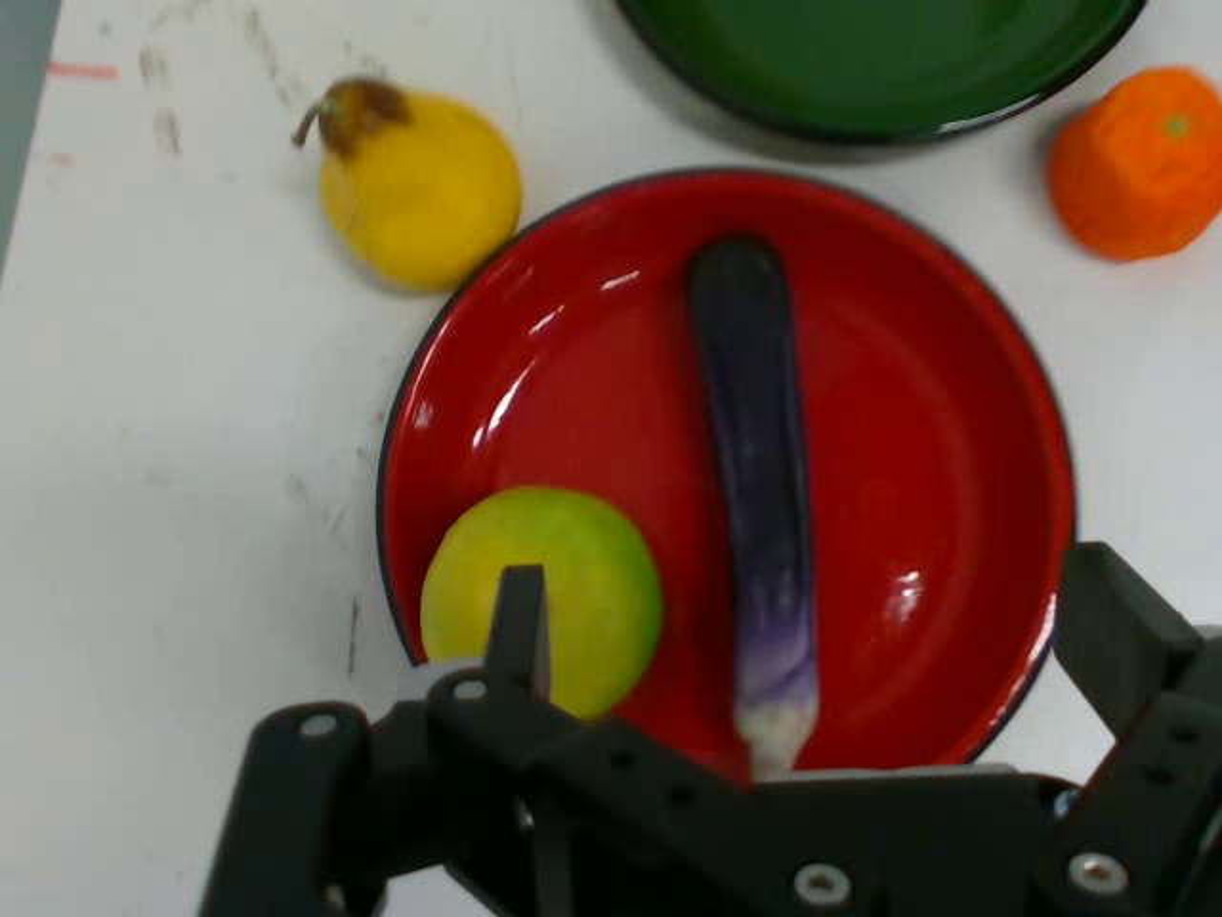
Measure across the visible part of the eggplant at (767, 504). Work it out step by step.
Real size ≈ 2.8 cm
Opposite edges: (726, 510), (807, 500)
Size in pixels = sqrt((807 - 726)^2 + (510 - 500)^2) = 82 px
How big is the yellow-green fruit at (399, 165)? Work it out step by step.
Real size ≈ 7.7 cm
Opposite edges: (326, 93), (487, 253)
Size in pixels = sqrt((487 - 326)^2 + (253 - 93)^2) = 227 px
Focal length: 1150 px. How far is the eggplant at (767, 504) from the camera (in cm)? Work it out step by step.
Depth = focal length * real size / size in pixels = 1150 * 2.8 / 82 = 39.3 cm
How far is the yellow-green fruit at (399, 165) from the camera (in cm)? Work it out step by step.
Depth = focal length * real size / size in pixels = 1150 * 7.7 / 227 = 39.0 cm
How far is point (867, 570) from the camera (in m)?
0.42
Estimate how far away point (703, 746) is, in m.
0.41
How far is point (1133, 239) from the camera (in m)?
0.41
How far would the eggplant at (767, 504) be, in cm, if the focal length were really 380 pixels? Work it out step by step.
Depth = focal length * real size / size in pixels = 380 * 2.8 / 82 = 13.0 cm
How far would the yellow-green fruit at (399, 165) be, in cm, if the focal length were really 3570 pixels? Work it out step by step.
Depth = focal length * real size / size in pixels = 3570 * 7.7 / 227 = 121.1 cm
